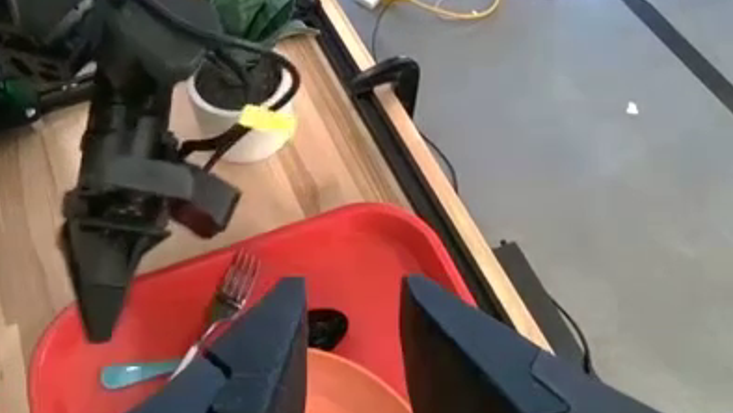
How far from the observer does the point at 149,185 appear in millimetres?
338

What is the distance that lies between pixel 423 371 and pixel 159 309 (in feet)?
1.49

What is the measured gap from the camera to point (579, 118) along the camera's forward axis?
1760mm

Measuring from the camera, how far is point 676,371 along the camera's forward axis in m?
1.42

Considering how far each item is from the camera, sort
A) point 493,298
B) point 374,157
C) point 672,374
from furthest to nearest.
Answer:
point 672,374 → point 374,157 → point 493,298

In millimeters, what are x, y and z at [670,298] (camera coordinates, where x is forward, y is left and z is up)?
(1508, -712, -217)

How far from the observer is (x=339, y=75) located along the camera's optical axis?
0.64 metres

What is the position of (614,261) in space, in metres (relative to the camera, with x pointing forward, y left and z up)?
(1.546, -0.600, -0.133)

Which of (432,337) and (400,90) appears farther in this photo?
(400,90)

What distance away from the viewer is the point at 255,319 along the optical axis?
8.3 cm

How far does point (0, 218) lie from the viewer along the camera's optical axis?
1.748ft

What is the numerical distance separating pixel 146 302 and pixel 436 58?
4.881 ft

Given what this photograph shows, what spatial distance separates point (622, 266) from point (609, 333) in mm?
182

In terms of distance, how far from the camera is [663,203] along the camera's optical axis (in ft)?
5.37

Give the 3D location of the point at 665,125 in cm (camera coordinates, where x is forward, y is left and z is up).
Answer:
(176.7, -82.4, 22.7)

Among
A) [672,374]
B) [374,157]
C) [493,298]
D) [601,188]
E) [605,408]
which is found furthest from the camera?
[601,188]

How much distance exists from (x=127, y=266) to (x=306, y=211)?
0.703 feet

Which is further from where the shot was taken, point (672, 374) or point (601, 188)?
point (601, 188)

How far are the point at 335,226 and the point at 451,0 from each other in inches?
62.94

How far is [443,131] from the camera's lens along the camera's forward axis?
5.597ft

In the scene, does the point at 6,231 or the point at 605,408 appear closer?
the point at 605,408

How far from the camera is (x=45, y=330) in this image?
1.549 feet

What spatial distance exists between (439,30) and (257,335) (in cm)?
191.9
